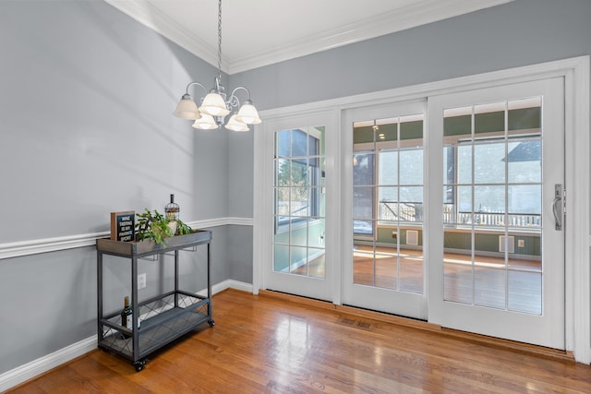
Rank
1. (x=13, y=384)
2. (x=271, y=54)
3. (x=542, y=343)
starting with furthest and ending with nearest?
(x=271, y=54)
(x=542, y=343)
(x=13, y=384)

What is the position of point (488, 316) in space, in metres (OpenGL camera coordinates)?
(1.53, -0.95, -2.16)

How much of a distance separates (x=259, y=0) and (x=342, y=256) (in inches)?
94.6

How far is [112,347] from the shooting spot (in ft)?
6.32

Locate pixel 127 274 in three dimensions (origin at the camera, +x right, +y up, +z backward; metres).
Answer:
(-1.38, -0.64, -2.24)

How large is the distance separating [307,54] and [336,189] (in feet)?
4.76

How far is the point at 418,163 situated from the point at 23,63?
2928mm

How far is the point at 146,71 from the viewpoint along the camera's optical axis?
7.75 feet

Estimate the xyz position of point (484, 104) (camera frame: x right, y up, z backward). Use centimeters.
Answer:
(152, 75, -220)

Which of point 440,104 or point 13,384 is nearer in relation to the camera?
point 13,384

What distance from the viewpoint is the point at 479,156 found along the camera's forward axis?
2.21 m

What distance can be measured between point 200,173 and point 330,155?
1399 mm

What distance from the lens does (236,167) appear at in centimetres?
328

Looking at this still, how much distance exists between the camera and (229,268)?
3.34m

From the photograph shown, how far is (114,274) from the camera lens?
2146 millimetres

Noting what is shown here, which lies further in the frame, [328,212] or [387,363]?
[328,212]

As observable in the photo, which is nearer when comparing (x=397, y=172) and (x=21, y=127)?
(x=21, y=127)

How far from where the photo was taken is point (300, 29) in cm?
263

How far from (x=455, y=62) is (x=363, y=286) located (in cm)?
214

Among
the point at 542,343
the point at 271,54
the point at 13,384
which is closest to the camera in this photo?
the point at 13,384

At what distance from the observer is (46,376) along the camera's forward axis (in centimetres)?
173

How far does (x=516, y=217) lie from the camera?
2.11 metres

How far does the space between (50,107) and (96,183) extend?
0.55 metres
